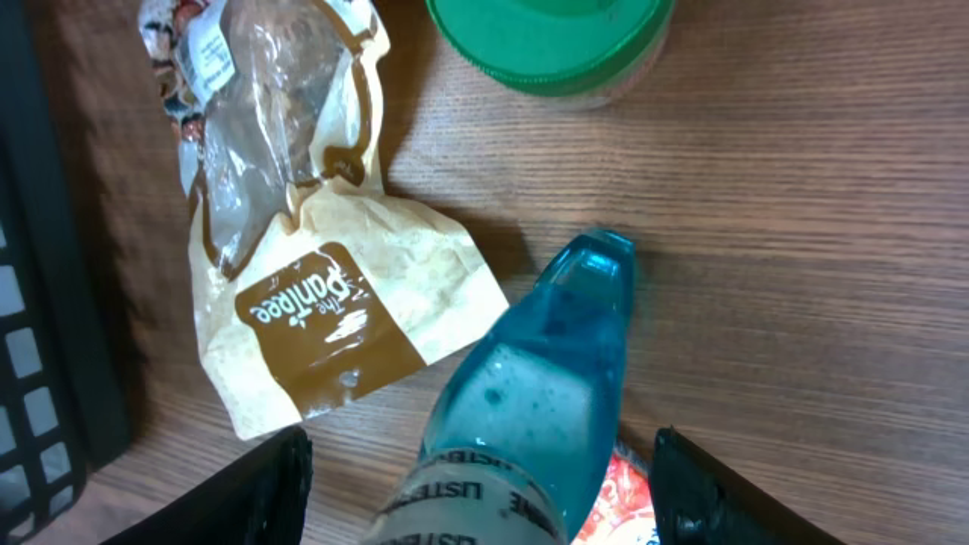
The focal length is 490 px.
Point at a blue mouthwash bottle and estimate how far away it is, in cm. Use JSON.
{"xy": [500, 489], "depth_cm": 7.7}
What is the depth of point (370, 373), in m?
0.205
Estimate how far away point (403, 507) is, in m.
0.075
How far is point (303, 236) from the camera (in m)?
0.188
